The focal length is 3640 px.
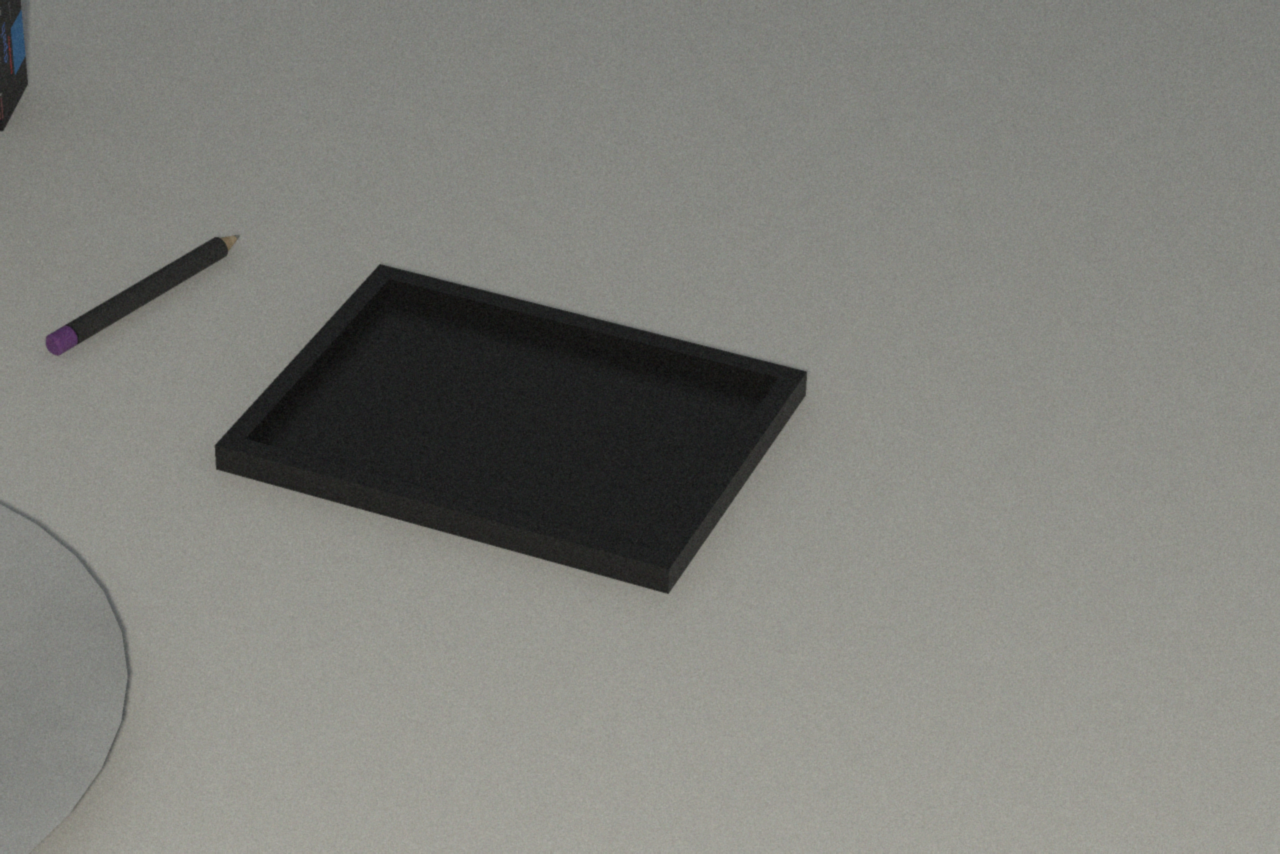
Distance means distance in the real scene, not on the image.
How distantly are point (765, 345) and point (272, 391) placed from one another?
17.9 centimetres

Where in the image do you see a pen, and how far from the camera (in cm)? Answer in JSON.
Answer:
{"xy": [138, 294], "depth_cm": 130.8}

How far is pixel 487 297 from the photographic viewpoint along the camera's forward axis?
1.305 m

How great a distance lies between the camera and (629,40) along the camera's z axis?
1.483m

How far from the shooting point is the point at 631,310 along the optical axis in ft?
4.327

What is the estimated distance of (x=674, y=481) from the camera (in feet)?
4.028

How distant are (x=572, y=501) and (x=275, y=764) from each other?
6.31 inches

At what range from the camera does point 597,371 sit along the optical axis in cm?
128.1

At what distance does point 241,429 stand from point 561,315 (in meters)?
0.130

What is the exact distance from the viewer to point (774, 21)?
1.499 meters

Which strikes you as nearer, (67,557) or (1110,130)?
(67,557)

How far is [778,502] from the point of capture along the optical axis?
1224mm

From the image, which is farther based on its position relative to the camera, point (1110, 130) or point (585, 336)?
point (1110, 130)

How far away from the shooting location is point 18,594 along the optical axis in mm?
1155

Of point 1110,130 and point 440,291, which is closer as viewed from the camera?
point 440,291

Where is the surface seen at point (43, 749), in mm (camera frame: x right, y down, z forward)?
(-179, 97, 1093)

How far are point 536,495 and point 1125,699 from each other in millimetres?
212

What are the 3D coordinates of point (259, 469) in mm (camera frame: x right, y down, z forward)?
(-128, 14, 1225)
